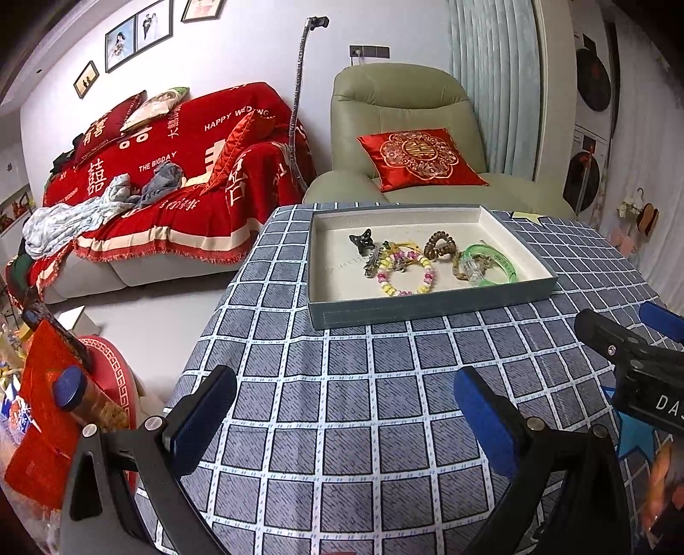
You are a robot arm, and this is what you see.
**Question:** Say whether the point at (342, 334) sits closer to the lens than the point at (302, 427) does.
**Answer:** No

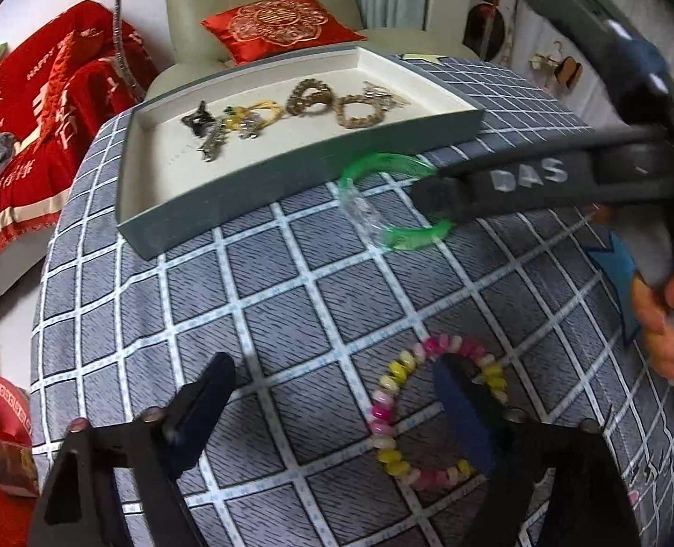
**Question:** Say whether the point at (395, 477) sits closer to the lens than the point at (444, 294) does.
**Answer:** Yes

